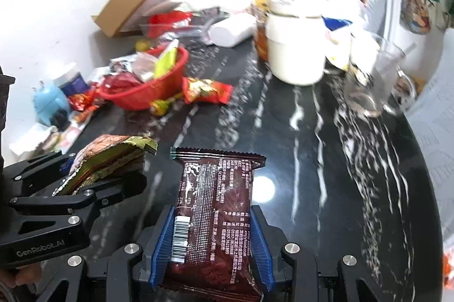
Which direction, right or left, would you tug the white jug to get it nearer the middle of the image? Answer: left
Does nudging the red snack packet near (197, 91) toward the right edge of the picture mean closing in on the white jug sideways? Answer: yes
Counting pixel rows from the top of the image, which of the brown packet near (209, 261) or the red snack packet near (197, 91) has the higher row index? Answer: the brown packet
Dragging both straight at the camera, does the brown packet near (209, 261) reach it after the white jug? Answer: no
